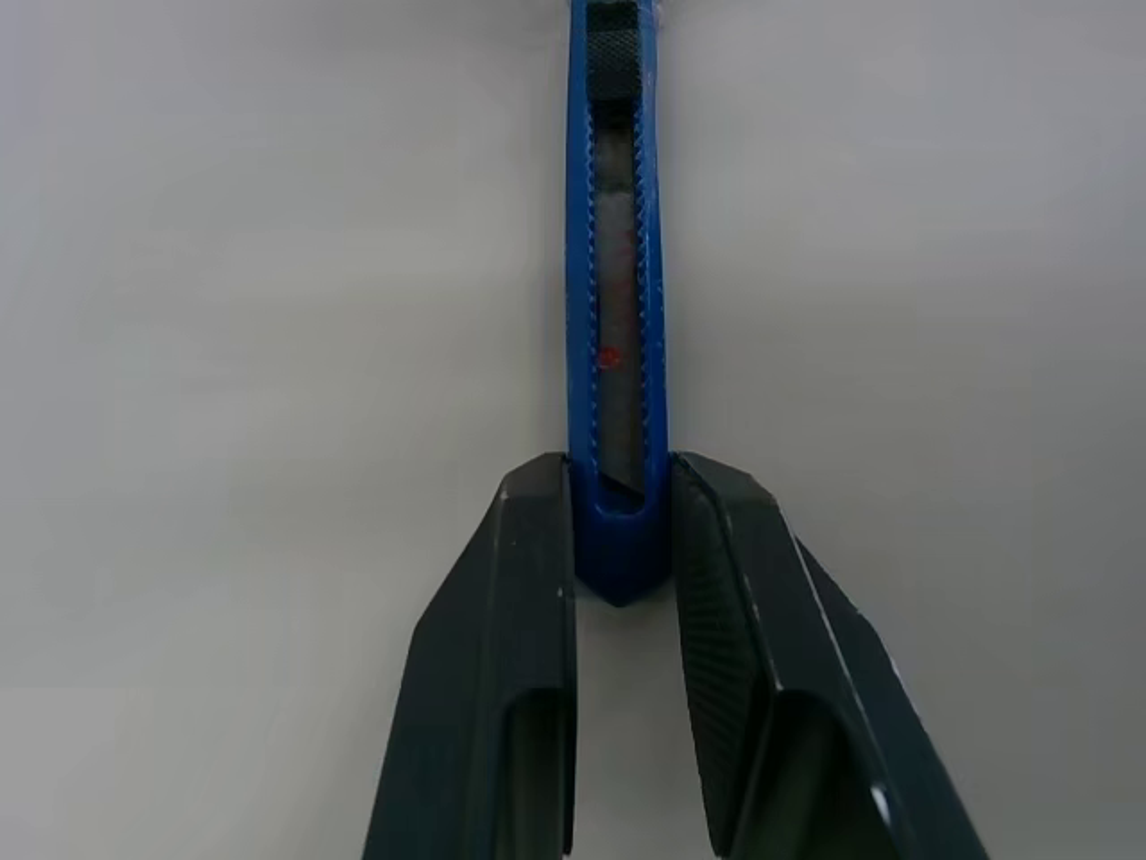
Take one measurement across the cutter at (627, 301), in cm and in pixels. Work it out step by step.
Actual size ≈ 1.4 cm
Opposite edges: (567, 303), (663, 301)
Apparent size = sqrt((663 - 567)^2 + (303 - 301)^2) = 96 px
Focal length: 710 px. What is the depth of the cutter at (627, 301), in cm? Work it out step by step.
Depth = focal length * actual size / apparent size = 710 * 1.4 / 96 = 10.4 cm
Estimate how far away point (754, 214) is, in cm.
11.0
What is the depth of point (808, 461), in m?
0.10
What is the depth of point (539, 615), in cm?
6.4
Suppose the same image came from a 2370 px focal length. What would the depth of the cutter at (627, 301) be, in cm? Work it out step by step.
Depth = focal length * actual size / apparent size = 2370 * 1.4 / 96 = 34.6 cm
